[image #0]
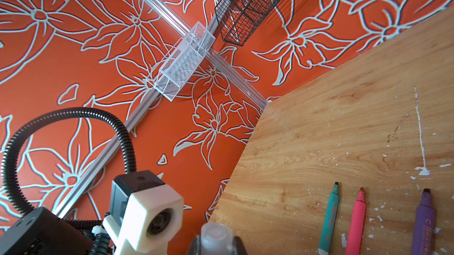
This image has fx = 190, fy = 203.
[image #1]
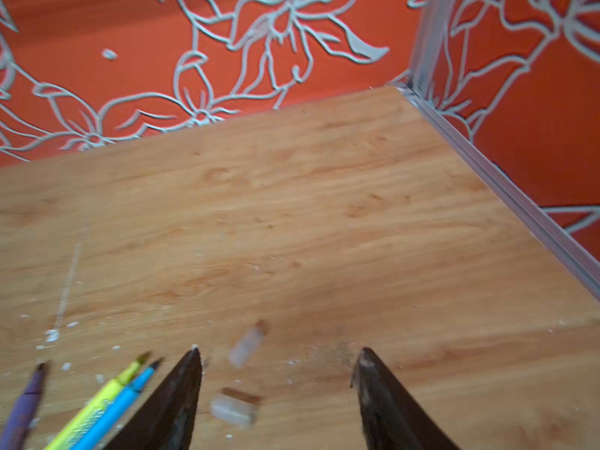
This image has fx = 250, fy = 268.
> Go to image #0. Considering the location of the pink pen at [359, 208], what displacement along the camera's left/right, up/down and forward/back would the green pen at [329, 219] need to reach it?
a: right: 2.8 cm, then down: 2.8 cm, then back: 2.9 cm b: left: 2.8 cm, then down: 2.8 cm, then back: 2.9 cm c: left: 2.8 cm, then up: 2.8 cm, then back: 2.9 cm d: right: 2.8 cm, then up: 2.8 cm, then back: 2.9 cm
d
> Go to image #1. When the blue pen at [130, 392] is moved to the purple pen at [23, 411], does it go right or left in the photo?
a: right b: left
b
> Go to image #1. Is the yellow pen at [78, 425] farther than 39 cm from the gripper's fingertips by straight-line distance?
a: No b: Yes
a
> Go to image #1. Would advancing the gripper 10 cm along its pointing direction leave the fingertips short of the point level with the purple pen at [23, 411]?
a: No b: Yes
a
